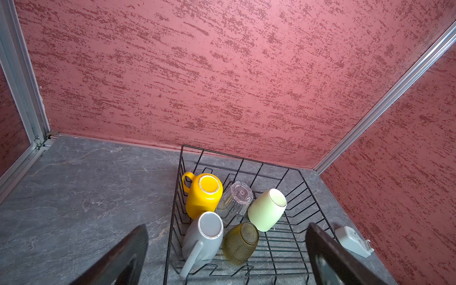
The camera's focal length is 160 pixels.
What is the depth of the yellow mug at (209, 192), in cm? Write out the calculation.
Physical span ≈ 8.4 cm
Endpoints: (188, 196), (222, 191)
Apparent span = √((222 - 188)² + (196 - 191)²) = 34 px
Depth = focal length · physical span / apparent span = 160 · 8.4 / 34 = 39.5 cm
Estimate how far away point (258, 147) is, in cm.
72.7
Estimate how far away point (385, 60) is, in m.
0.581
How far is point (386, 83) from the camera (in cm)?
65.8
